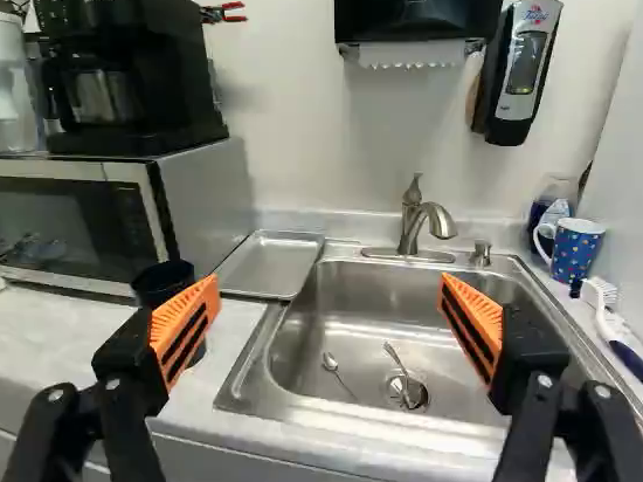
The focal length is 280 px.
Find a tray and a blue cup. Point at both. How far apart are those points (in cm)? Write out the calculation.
Tray: at (274, 268), depth ~ 71.3 cm
Blue cup: at (576, 247), depth ~ 62.2 cm
Offset in the image plane ~ 70.1 cm
Depth offset = 71.3 - 62.2 = 9.1 cm
Straight-line distance = sqrt(offset in the image plane**2 + depth offset**2) = sqrt(70.1**2 + 9.1**2) = 70.7 cm
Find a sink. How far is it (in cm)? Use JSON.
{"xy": [367, 300], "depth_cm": 75.2}
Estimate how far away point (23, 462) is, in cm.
7.8
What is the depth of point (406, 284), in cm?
72.8
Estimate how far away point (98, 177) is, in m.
0.471
